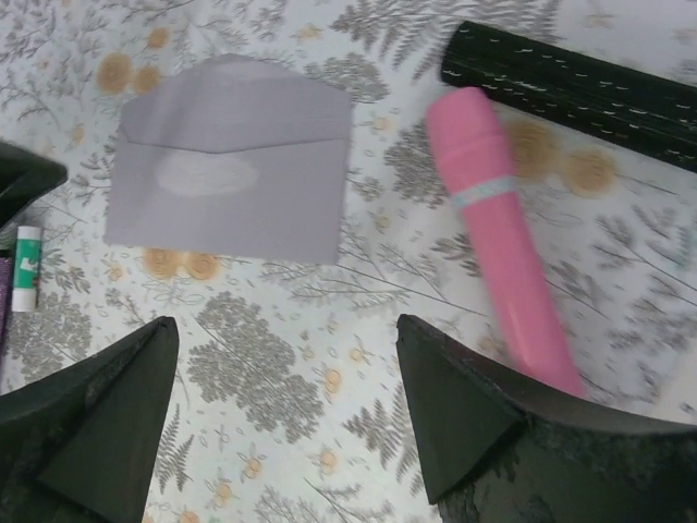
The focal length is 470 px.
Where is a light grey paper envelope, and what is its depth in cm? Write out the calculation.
Pixel: (231, 157)
Opposite edges: (221, 254), (239, 57)
Apparent span = √((239 - 221)² + (254 - 57)²) = 198 px
Physical span ≈ 16.3 cm
Distance from the camera = focal length × physical span / apparent span = 470 × 16.3 / 198 = 38.7 cm
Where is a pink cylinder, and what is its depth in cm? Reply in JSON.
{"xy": [465, 130], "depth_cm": 27.9}
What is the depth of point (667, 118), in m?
0.25
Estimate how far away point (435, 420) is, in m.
0.11
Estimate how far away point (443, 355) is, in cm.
10.5
